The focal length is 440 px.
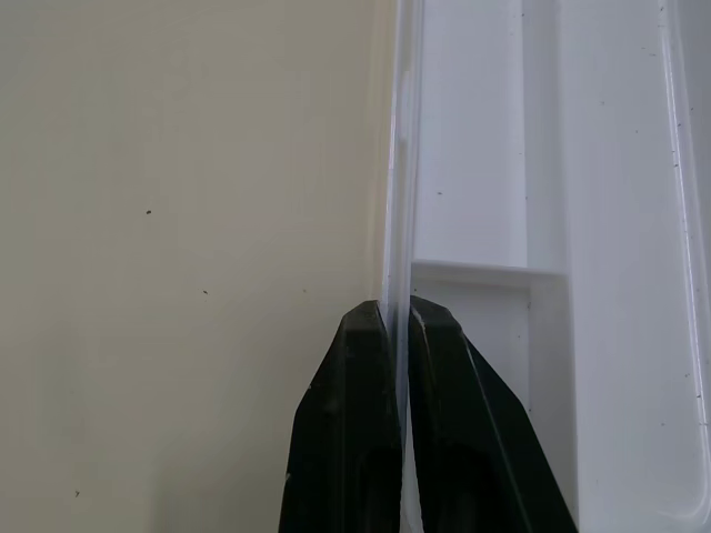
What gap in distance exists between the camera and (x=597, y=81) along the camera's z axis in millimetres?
123

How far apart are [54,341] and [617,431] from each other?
0.136 metres

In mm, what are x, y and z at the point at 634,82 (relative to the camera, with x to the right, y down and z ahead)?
(82, -53, 124)

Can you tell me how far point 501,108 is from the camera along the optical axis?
0.118 meters

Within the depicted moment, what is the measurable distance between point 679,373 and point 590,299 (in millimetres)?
28

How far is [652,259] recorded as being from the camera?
113mm

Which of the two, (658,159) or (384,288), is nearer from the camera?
(384,288)

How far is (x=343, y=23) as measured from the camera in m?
0.116

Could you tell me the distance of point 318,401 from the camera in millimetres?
67

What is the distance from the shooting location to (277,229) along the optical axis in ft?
0.357

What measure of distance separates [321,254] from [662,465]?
96 millimetres

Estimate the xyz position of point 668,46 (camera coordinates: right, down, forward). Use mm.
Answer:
(93, -65, 127)

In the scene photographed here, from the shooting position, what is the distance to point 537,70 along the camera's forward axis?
0.400ft

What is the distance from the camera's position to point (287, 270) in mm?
107

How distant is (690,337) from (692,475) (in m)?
0.033

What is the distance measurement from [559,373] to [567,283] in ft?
0.074

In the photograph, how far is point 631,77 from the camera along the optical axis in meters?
0.124

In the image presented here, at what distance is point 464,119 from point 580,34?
48mm

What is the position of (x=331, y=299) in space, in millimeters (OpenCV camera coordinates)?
(-4, 8, 105)
